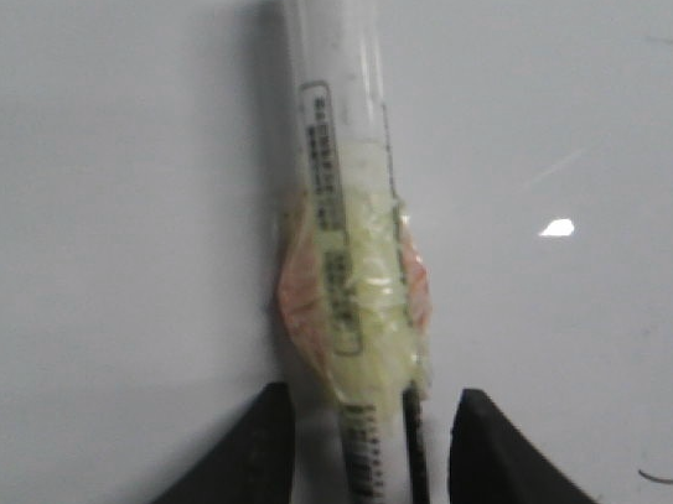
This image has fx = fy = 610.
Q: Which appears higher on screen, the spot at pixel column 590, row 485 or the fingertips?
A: The fingertips
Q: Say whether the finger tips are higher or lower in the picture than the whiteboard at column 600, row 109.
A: Lower
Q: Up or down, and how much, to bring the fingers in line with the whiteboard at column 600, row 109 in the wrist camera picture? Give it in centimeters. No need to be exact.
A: Up: 5 centimeters
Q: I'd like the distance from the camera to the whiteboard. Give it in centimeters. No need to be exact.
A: 14 centimeters
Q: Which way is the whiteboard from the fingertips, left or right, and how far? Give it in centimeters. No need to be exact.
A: Right: 5 centimeters
